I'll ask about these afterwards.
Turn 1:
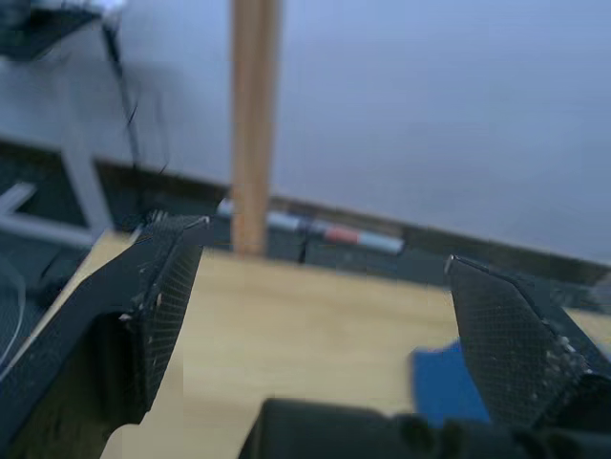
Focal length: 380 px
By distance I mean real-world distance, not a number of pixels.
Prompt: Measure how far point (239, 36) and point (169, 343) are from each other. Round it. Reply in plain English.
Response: It's about 18 cm.

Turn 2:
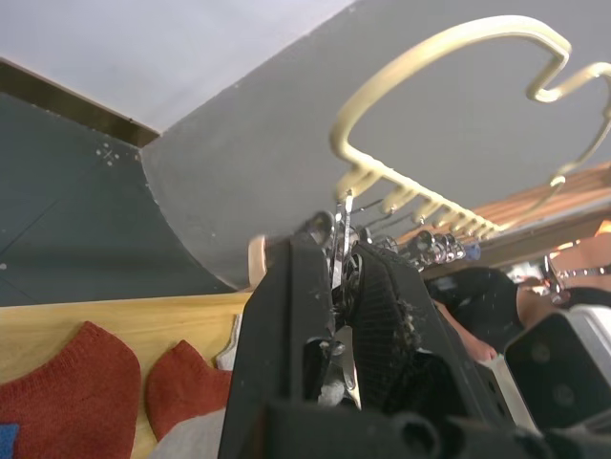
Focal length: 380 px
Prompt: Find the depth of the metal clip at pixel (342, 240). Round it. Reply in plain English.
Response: Close to 11 cm.

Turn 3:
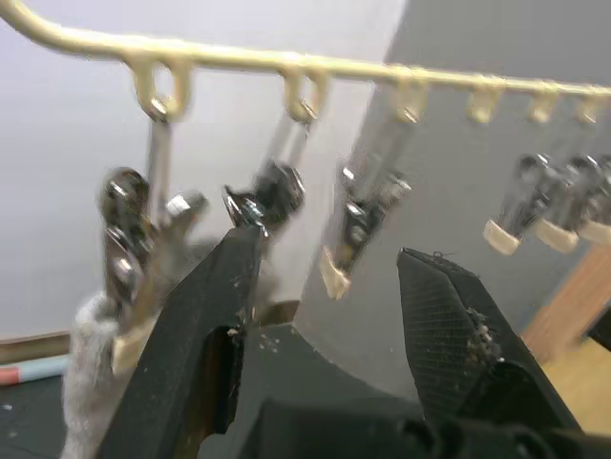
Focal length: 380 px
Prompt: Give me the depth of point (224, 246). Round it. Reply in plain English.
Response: 9 cm.

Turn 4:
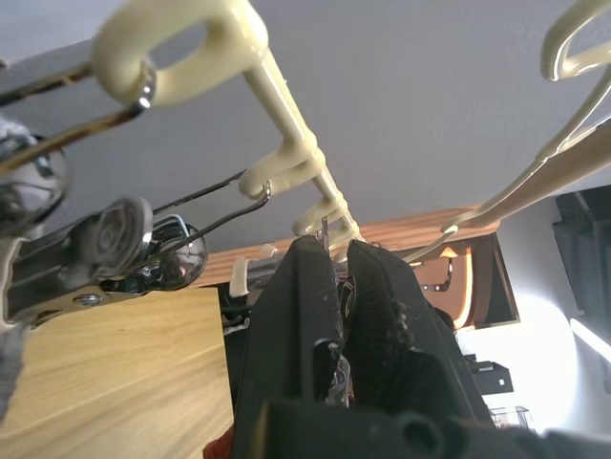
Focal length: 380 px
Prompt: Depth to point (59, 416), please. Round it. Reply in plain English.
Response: Point (59, 416) sits about 29 cm away.

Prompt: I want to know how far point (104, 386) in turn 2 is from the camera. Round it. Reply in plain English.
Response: Maybe 29 cm.

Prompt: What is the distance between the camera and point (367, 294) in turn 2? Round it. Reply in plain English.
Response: 8 cm from the camera.

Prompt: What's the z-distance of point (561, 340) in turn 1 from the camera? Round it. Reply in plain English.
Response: About 6 cm.

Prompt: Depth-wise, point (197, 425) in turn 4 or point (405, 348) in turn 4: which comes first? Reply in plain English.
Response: Looks like point (405, 348) in turn 4.

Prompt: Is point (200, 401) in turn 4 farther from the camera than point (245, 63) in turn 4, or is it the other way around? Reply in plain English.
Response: I think point (200, 401) in turn 4.

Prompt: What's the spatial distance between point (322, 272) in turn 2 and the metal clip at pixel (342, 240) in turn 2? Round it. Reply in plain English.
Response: Close to 3 cm.

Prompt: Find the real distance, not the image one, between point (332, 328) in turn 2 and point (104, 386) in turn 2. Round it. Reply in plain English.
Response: It's about 29 cm.

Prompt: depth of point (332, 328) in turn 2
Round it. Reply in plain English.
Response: 6 cm from the camera.

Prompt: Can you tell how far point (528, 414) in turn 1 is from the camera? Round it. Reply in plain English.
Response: Looks like 7 cm.

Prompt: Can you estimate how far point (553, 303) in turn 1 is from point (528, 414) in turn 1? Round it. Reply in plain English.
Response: Estimated: 2 cm.

